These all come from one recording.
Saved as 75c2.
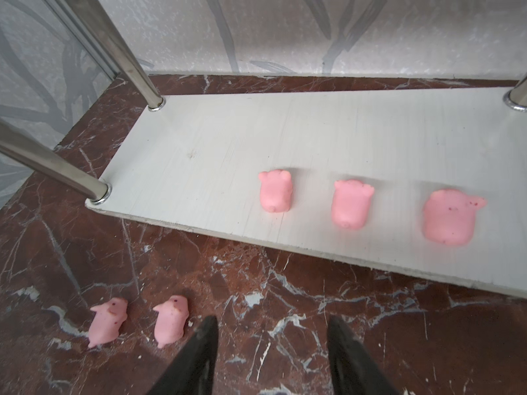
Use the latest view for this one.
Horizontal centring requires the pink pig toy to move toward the right.
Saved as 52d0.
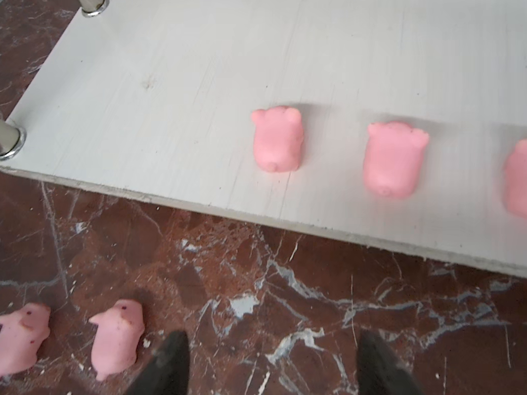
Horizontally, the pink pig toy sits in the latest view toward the left.
